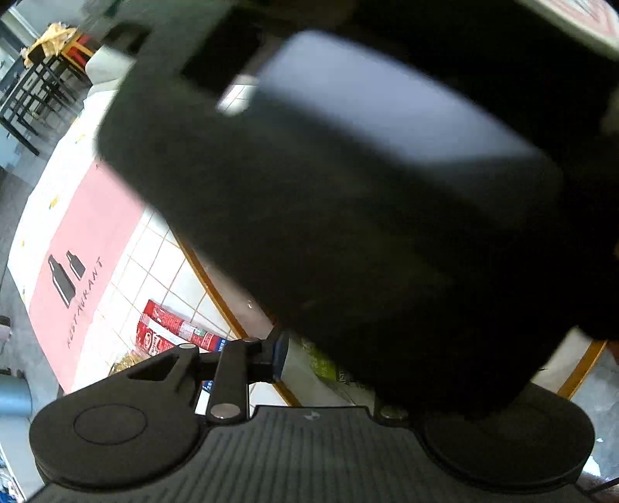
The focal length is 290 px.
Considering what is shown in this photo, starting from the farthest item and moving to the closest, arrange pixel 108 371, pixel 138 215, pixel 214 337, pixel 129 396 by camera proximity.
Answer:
1. pixel 138 215
2. pixel 108 371
3. pixel 214 337
4. pixel 129 396

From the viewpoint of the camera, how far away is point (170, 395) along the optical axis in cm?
6.2

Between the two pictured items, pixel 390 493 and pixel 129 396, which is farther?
pixel 129 396

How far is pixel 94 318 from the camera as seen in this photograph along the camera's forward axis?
0.333m

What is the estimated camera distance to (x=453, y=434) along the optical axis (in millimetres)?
49

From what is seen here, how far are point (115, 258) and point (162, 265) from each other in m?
0.108

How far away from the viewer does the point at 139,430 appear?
0.047 metres

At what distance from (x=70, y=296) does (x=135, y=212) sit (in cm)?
20.1

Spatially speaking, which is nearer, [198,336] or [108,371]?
[198,336]

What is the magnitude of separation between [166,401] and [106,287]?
385 mm

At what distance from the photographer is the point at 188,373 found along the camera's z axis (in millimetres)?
80

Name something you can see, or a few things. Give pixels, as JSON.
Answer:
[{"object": "green packet", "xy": [320, 363]}]

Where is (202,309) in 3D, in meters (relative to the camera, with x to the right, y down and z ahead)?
(-0.117, 0.053, 0.290)

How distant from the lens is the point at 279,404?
0.797 ft

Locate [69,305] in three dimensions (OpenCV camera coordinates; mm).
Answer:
(-411, 77, 358)

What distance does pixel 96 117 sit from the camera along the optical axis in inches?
21.26

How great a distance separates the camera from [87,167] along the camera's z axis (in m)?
0.464
